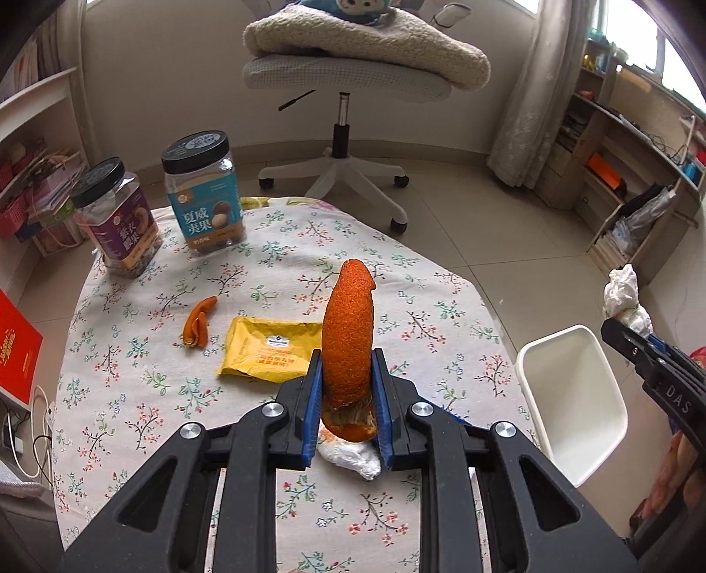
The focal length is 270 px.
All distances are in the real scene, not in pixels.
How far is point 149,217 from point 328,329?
38.3cm

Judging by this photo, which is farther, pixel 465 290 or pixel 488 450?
pixel 465 290

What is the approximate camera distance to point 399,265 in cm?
41.2

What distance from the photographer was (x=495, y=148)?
44.49 inches

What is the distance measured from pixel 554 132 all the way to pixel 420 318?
1424 mm

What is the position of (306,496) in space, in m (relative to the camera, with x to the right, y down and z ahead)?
(-0.037, 0.184, 0.192)

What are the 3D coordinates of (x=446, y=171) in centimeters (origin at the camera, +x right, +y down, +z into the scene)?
(49.5, -60.4, 121.0)

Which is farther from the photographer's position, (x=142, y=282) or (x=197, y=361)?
(x=142, y=282)

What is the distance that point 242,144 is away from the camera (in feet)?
3.375

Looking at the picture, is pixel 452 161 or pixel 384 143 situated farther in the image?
pixel 452 161

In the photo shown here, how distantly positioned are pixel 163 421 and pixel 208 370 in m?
0.080

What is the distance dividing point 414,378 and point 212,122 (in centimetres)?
122.2

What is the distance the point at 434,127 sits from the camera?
45.07 inches

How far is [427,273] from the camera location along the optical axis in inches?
15.43

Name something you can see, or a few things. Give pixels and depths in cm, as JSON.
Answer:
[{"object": "small orange peel", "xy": [200, 321], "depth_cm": 27.2}, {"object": "office chair", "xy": [340, 145], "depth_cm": 77.7}, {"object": "floral table", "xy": [133, 396], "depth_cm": 22.1}, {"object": "long orange peel", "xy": [348, 335], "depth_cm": 10.6}, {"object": "yellow snack wrapper", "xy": [269, 350], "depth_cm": 27.5}, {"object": "white crumpled wrapper", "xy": [353, 459], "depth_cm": 19.5}]

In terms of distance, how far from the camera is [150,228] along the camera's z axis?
329mm

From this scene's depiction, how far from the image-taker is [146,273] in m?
0.328

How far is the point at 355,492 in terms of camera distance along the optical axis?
19.8cm
